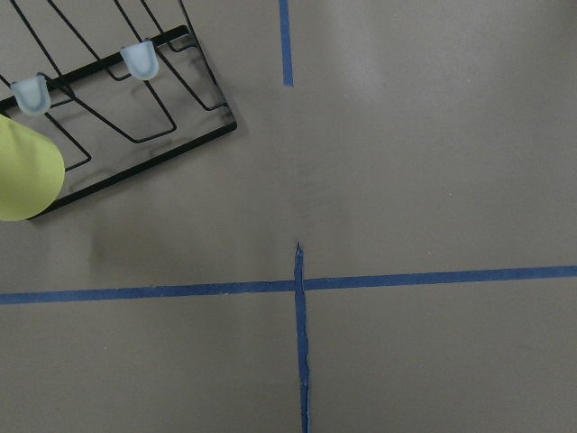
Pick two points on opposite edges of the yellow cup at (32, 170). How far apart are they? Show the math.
True size ≈ 6.7 cm
Edges: (32, 130), (32, 216)
Size in the image = 216 − 130 = 86 px
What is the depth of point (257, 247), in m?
0.392
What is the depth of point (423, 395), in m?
0.353
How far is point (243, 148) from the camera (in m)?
0.420
